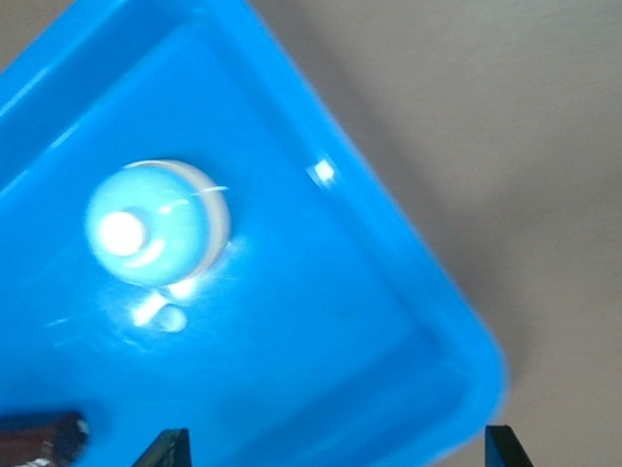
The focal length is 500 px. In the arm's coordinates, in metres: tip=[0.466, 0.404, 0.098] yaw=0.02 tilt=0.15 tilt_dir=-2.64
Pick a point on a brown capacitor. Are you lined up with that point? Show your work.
Brown capacitor: pixel (23, 443)
Going straight down, the gripper lands at: (372, 335)
Error right in the picture ≈ -0.181 m
Error up in the picture ≈ -0.054 m
Picture right, in the arm's axes = (cos(yaw), sin(yaw)) = (cos(0.02), sin(0.02)) = (1.000, 0.020)
Picture up, in the arm's axes = (-sin(yaw), cos(yaw)) = (-0.020, 1.000)
Move = error right × picture right + error up × picture up = -0.181 × (1.000, 0.020) + (-0.054) × (-0.020, 1.000) = (-0.180, -0.058) m
Goal = tip + move = (0.466, 0.404) + (-0.180, -0.058) = (0.286, 0.346) m
Length of the move = √((-0.180)² + (-0.058)²) = 0.189 m
Lined up (within 0.02 m)? 0.189 ≥ 0.02, so no
